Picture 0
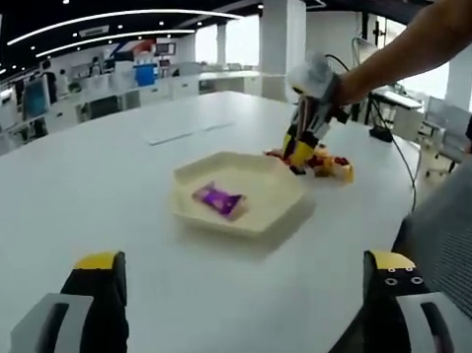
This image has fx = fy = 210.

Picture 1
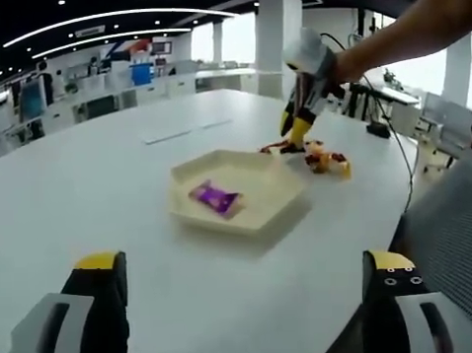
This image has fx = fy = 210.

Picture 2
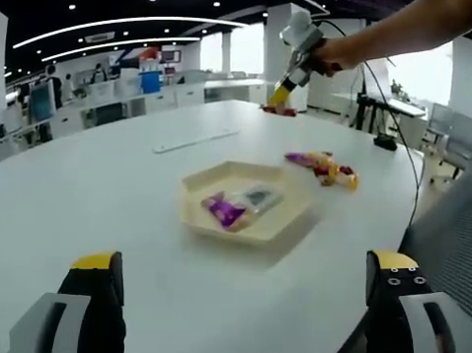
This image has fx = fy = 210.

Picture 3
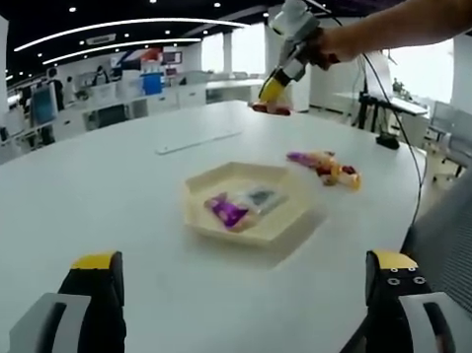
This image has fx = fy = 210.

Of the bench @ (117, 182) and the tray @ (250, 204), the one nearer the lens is the tray.
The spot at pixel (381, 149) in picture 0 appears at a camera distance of 0.525 meters.
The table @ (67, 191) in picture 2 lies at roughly 0.373 meters from the camera.
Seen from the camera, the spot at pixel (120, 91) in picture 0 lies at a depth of 1.975 meters.
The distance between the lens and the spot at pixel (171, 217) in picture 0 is 0.303 meters.
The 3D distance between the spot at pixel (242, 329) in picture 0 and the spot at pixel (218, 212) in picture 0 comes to 0.173 meters.
